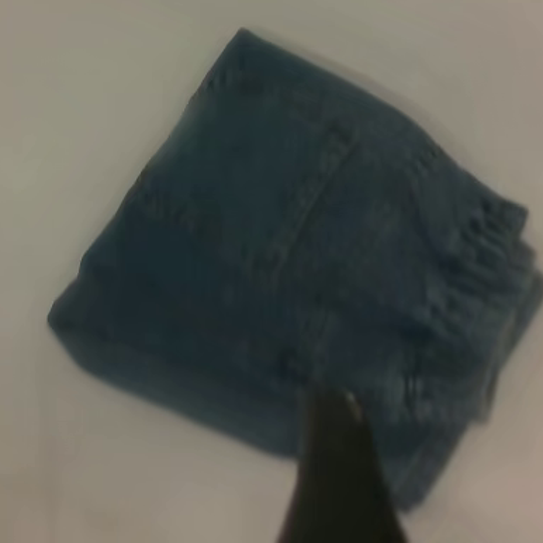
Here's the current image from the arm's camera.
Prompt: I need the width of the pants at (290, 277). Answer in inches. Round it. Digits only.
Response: 11

